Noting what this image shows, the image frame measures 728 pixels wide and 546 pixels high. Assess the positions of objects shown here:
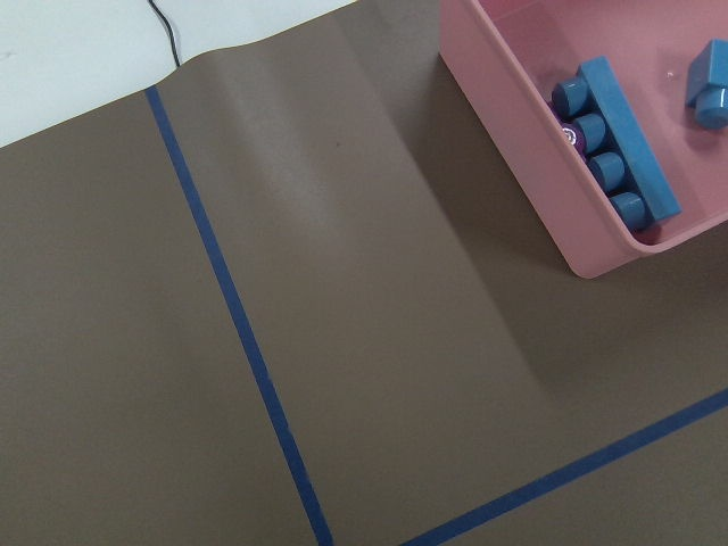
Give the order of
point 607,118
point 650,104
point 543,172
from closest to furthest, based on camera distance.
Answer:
point 543,172 → point 607,118 → point 650,104

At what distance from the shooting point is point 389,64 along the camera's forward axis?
1.417 ft

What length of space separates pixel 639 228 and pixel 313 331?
24.2 centimetres

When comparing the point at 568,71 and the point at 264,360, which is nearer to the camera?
the point at 264,360

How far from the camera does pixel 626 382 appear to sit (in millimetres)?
361

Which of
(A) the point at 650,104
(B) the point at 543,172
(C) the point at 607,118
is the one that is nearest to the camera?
(B) the point at 543,172

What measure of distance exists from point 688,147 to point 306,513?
386 mm

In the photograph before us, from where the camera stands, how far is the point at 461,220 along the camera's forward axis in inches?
15.58

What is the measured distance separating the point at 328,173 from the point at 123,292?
0.178 m

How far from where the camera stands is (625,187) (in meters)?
0.374

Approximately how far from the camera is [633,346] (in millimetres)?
367

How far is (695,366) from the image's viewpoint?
0.361 metres

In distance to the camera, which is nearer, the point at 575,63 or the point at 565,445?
the point at 565,445

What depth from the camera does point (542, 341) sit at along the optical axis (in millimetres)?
371

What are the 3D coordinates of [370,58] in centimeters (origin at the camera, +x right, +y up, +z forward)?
(0.5, 17.8, 43.4)

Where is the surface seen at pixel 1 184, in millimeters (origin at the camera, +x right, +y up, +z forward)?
(-291, 73, 422)

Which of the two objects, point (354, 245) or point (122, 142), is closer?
point (354, 245)

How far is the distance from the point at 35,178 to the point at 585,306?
1.422 ft

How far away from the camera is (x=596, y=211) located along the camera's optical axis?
11.80 inches

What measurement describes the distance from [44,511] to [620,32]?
561mm

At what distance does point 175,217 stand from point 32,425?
179 mm

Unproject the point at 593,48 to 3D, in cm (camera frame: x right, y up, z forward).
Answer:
(18.4, 18.4, 42.6)

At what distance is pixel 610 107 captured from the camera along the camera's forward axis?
37.5 cm
